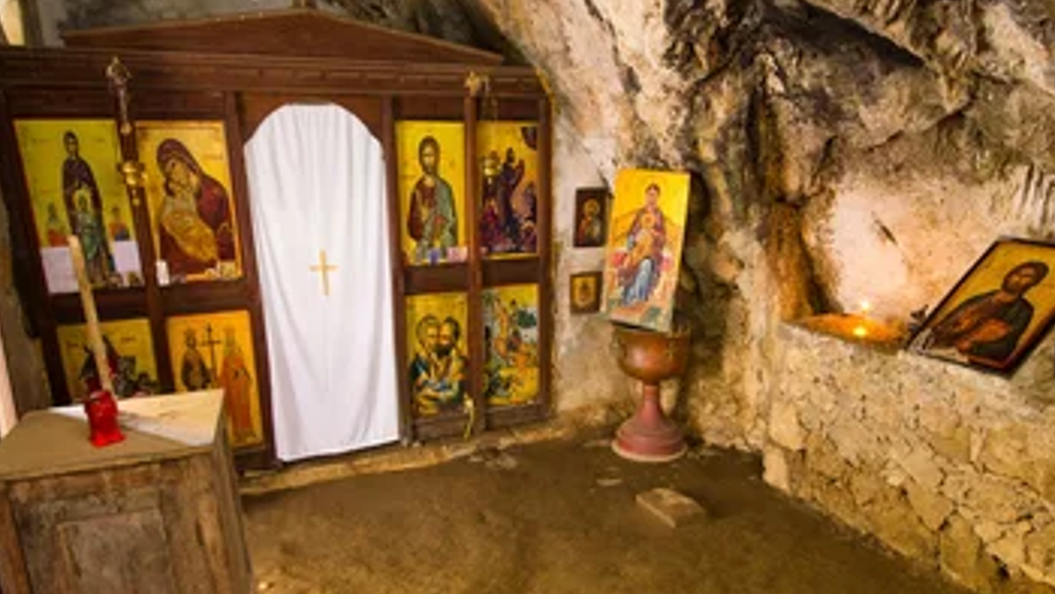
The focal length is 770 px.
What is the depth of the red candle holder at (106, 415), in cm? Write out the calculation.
Opposite edges: (96, 389), (107, 447)
Real size ≈ 18.0 cm
Apparent size = √((107 - 96)² + (447 - 389)²) = 59 px
Depth = focal length × real size / apparent size = 770 × 18.0 / 59 = 234.9 cm
